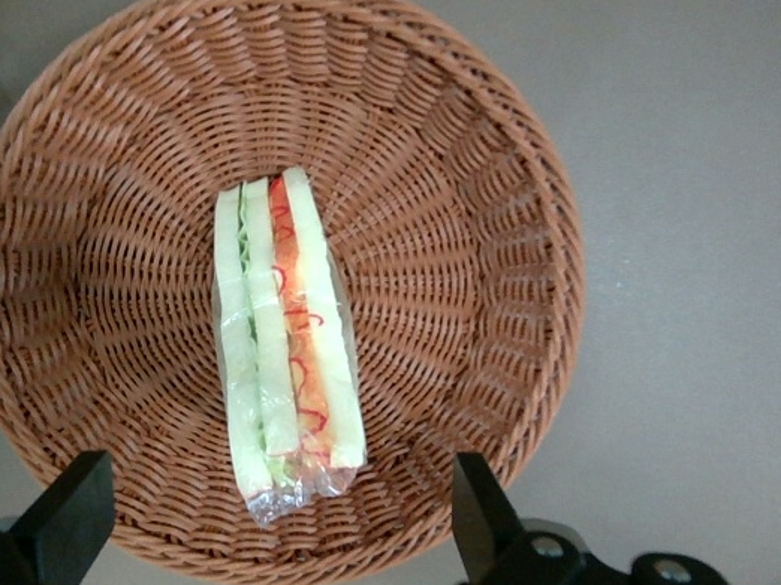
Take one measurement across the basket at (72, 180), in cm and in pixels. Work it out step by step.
True span ≈ 28.9 cm
Opposite edges: (34, 83), (515, 476)
Span in the image = √((515 - 34)² + (476 - 83)²) = 621 px
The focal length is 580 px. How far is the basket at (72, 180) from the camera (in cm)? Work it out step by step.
Distance = focal length · true span / span in the image = 580 · 28.9 / 621 = 27.0 cm
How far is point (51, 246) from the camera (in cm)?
29.5
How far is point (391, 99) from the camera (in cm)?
29.5
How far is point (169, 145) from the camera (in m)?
0.300
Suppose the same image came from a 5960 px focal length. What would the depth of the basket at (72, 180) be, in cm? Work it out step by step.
Distance = focal length · true span / span in the image = 5960 · 28.9 / 621 = 277.4 cm
